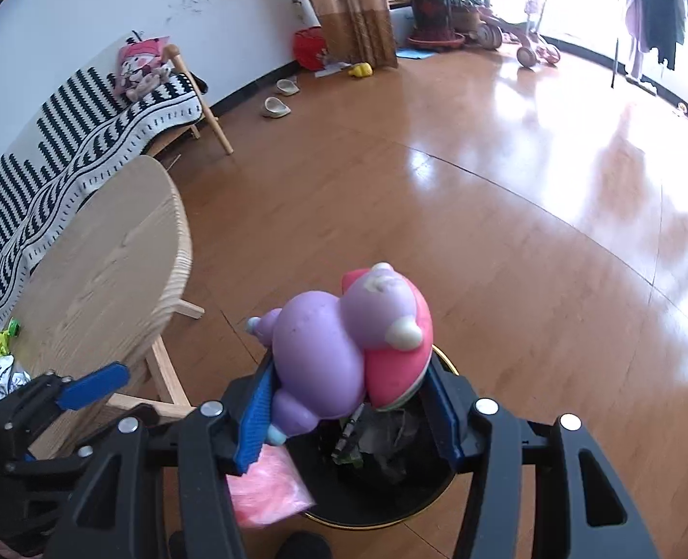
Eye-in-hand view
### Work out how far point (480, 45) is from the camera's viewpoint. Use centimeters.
148.9 centimeters

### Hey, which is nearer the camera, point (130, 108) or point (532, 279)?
point (532, 279)

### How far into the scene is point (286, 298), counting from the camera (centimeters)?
72.5 centimeters

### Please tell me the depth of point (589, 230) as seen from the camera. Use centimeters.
59.7 centimeters

